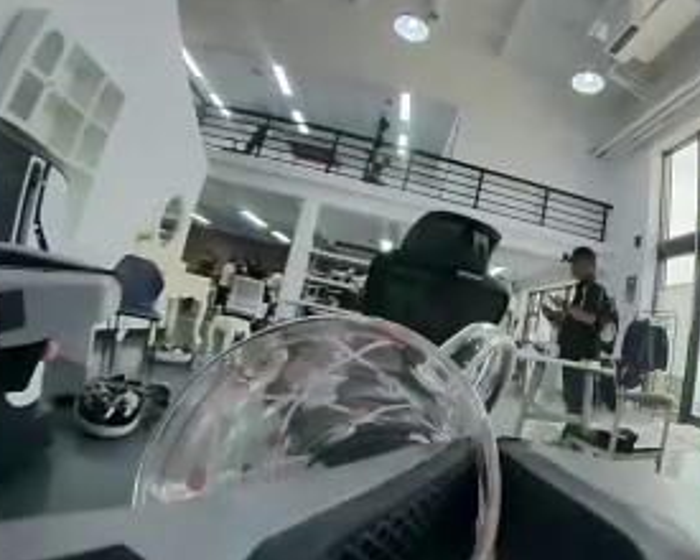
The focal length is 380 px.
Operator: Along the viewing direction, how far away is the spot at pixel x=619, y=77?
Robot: 445.1 centimeters
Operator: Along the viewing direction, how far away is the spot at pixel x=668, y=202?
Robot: 456.9 centimeters
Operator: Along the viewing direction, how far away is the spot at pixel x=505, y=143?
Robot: 614.5 centimeters
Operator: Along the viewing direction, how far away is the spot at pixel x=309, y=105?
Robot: 724.1 centimeters
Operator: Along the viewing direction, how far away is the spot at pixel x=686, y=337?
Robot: 384.0 centimeters
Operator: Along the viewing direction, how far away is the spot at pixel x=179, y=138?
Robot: 381.0 centimeters
